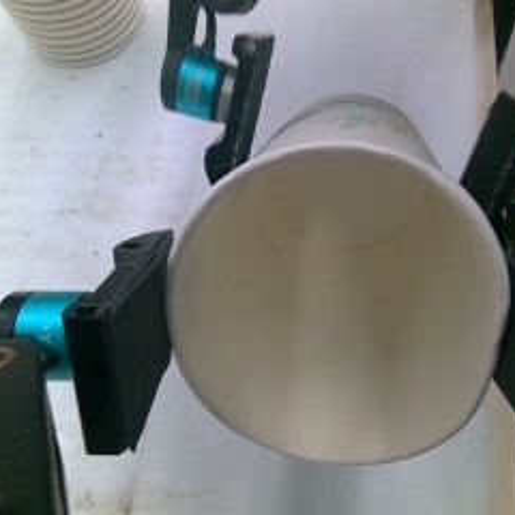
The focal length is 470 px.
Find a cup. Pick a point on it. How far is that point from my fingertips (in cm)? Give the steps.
Where the fingertips would meet: pixel (318, 287), depth: about 11.4 cm
Cup: pixel (340, 312), depth: about 13.4 cm
Ahead = object depth - fingertip depth = 13.4 - 11.4 = 2.0 cm
Right of the fingertips: about 0.8 cm
Down from the fingertips: about 0.8 cm
Distance = sqrt(ahead^2 + right^2 + down^2) = sqrt(2.0^2 + 0.8^2 + 0.8^2) = 2.3 cm
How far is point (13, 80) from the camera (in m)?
0.268
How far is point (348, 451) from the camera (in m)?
0.095
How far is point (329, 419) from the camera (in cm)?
10.0
